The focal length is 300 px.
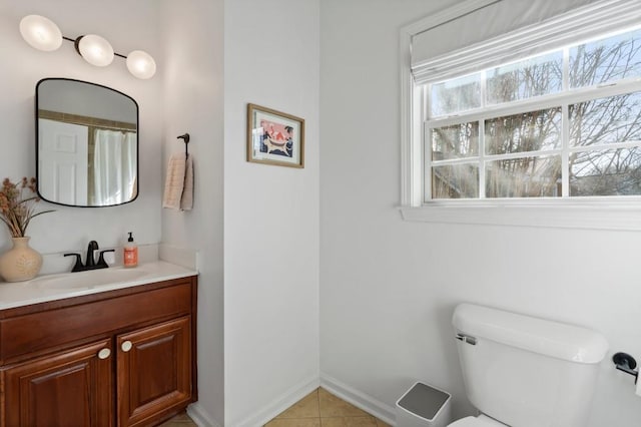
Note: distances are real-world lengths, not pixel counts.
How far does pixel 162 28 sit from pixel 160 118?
1.88 ft

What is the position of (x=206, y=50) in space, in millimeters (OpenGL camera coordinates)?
(-597, 854, -1557)

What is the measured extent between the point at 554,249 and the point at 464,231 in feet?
1.13

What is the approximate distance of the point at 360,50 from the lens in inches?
70.1

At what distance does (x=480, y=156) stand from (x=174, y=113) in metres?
1.76

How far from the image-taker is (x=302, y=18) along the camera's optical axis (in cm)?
188

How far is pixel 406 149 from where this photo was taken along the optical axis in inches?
62.4

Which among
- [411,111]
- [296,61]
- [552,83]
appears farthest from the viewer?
[296,61]

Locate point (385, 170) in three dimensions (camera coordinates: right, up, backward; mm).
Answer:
(367, 242, -1684)

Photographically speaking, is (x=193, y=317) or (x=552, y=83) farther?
(x=193, y=317)

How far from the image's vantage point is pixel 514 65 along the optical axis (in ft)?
4.46

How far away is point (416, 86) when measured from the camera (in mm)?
1582

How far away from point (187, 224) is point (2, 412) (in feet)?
3.33

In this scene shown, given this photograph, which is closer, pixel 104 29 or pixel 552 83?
pixel 552 83

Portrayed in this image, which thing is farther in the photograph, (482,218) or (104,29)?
(104,29)

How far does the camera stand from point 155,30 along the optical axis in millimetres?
1972

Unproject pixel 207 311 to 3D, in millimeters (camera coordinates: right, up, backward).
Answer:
(-602, -522, -1585)

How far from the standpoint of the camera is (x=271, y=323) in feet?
5.64

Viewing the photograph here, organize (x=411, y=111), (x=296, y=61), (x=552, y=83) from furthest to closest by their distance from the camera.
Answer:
1. (x=296, y=61)
2. (x=411, y=111)
3. (x=552, y=83)

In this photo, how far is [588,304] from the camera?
1125 mm

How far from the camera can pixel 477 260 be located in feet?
4.53

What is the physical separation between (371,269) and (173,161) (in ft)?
4.29

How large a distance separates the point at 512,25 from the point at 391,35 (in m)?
0.61
